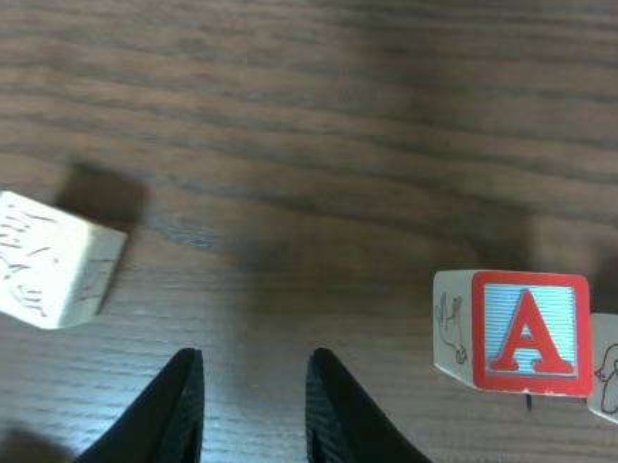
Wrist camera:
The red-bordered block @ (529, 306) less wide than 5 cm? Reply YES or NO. YES
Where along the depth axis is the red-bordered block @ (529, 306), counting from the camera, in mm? 116 mm
